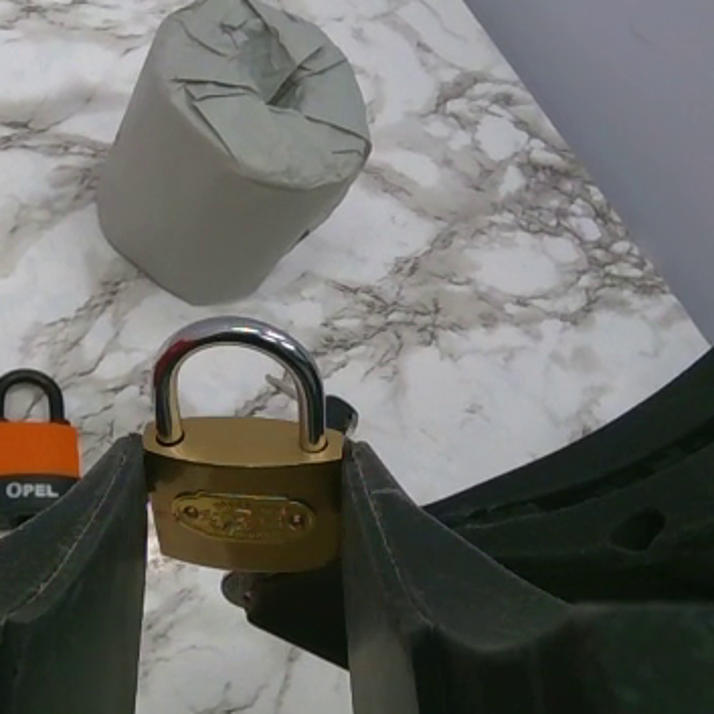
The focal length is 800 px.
### If the grey roll and the brass padlock @ column 243, row 490 were each laid flat in a case, which would need the longer case, the grey roll or the brass padlock @ column 243, row 490?
[1] the grey roll [2] the brass padlock
1

### Which side should I shove the grey roll from, right or left, so it slides out of the frame across the more distant side edge?
[1] right [2] left
2

### Switching sharp focus from the brass padlock @ column 243, row 490 to the grey roll, should the focus distance move nearer or farther?
[1] nearer [2] farther
2

### With only rightward moves allowed in the camera's view, which of the brass padlock @ column 243, row 490 or the orange padlock @ column 27, row 460 should be moved to close the gap between them?
[1] the brass padlock [2] the orange padlock
2

### Scanning the photo from top to bottom, which of the brass padlock @ column 243, row 490 or the grey roll would you reach first?
[1] the brass padlock [2] the grey roll
2

### Does moving the orange padlock @ column 27, row 460 a short way to the left in the image take it farther from the brass padlock @ column 243, row 490?
[1] no [2] yes
2

